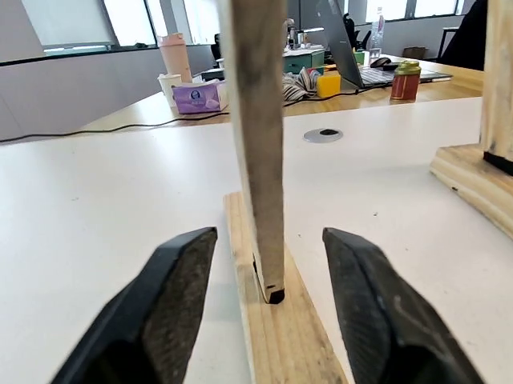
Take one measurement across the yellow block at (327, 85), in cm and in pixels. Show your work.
Physical size: about 6.0 cm
Opposite edges: (317, 85), (340, 85)
Size in the image = 340 - 317 = 23 px
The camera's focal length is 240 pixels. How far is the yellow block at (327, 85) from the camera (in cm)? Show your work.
Distance from the camera = focal length * physical size / size in the image = 240 * 6.0 / 23 = 62.6 cm
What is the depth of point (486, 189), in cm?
18.4
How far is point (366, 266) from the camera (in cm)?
6.6
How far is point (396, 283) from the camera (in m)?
0.06
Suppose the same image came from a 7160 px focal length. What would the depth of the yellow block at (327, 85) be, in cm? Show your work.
Distance from the camera = focal length * physical size / size in the image = 7160 * 6.0 / 23 = 1867.8 cm
